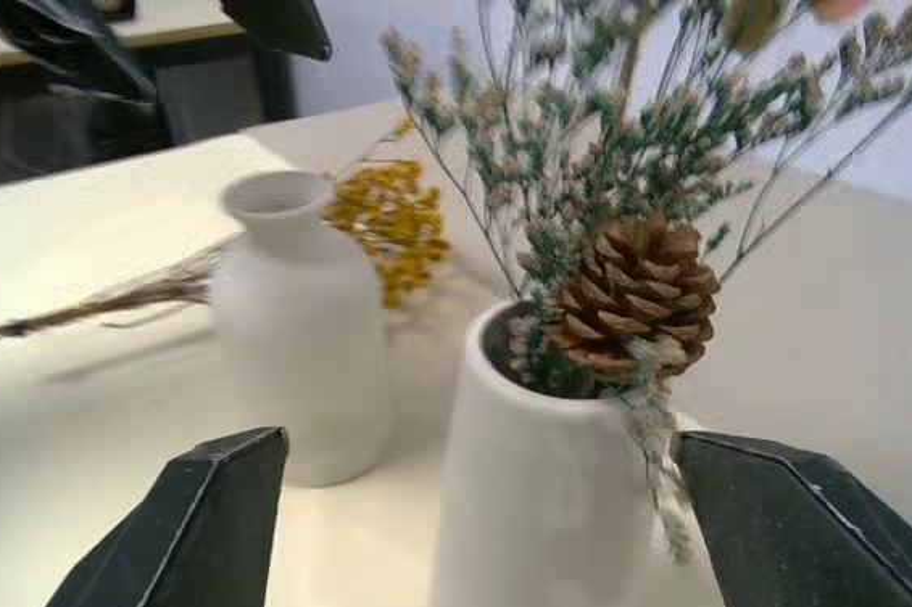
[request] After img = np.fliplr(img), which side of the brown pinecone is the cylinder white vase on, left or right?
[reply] right
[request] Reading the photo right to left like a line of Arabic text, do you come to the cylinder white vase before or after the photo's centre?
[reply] after
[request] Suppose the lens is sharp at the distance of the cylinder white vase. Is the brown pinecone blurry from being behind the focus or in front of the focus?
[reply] in front of the focus
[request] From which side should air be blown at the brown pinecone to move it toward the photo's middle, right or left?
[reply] right
